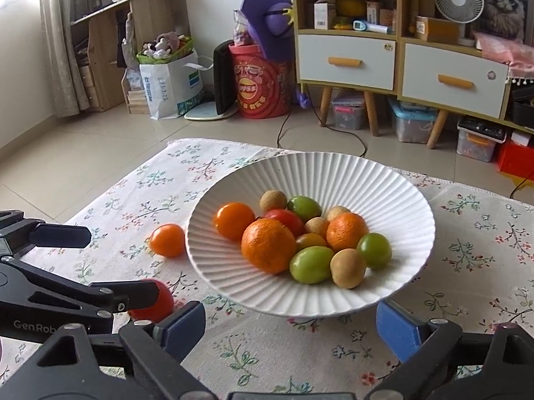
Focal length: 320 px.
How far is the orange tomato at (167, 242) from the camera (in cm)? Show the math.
True size ≈ 3.3 cm
Opposite edges: (167, 223), (167, 258)
Size in pixels = 258 - 223 = 35 px
Depth = focal length * true size / size in pixels = 320 * 3.3 / 35 = 30.2 cm
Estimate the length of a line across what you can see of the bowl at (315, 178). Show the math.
True size ≈ 20.3 cm
Opposite edges: (185, 233), (434, 237)
Size in pixels = sqrt((434 - 185)^2 + (237 - 233)^2) = 249 px
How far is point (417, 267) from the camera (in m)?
0.214
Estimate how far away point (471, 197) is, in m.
0.339
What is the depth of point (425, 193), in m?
0.351
